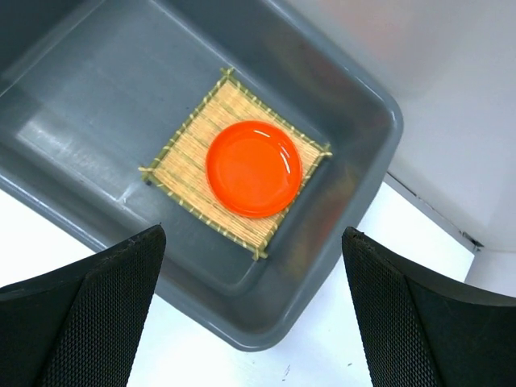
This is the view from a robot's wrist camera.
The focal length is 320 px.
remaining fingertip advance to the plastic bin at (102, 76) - 0.344 metres
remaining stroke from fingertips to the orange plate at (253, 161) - 0.273 metres
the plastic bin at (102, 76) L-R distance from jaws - 0.236 metres to the left
